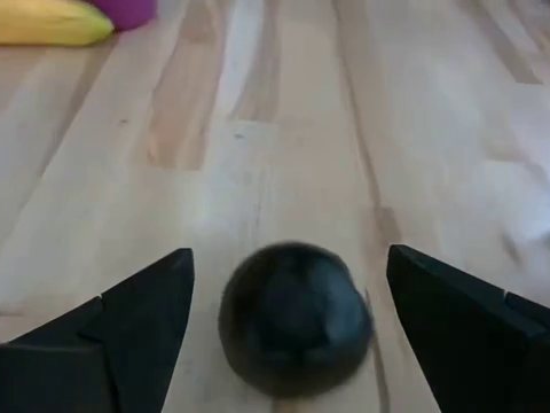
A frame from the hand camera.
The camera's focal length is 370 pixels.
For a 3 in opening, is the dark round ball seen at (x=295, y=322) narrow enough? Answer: yes
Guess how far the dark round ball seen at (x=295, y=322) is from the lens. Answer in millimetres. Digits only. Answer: 117
